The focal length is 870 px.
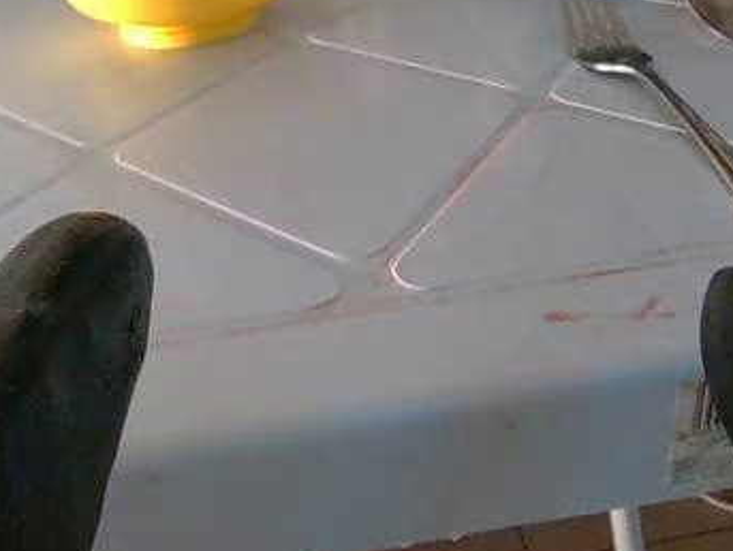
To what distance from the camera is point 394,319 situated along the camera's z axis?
194 millimetres

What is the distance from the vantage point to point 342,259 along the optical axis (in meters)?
0.215

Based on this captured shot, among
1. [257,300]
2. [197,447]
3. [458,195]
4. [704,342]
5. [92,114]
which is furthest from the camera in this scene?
[92,114]

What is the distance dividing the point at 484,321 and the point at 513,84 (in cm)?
13.1

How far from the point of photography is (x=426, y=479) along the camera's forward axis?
0.592 feet

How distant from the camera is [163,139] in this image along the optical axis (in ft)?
0.910

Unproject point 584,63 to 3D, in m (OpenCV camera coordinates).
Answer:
(0.077, -0.076, 0.301)

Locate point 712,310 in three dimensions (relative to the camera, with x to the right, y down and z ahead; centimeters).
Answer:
(4.1, 0.4, 10.3)

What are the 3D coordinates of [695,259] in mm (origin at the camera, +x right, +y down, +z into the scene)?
(78, -4, 204)

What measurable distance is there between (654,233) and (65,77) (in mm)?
230

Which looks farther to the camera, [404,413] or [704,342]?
[404,413]

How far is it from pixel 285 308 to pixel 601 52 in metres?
0.172

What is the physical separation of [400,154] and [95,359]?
0.599 feet

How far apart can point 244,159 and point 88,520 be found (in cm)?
18.6

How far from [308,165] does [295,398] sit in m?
0.100

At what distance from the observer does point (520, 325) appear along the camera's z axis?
0.190m

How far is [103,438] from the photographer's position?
0.089m

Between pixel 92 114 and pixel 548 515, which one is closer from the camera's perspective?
pixel 548 515

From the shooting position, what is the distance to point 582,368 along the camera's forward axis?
0.178 meters

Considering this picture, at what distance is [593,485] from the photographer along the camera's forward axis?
19.0 centimetres

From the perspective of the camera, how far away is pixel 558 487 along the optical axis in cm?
18.9

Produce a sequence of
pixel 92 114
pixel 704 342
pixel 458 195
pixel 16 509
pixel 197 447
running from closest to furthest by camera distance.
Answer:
pixel 16 509, pixel 704 342, pixel 197 447, pixel 458 195, pixel 92 114

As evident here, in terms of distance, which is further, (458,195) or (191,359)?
(458,195)
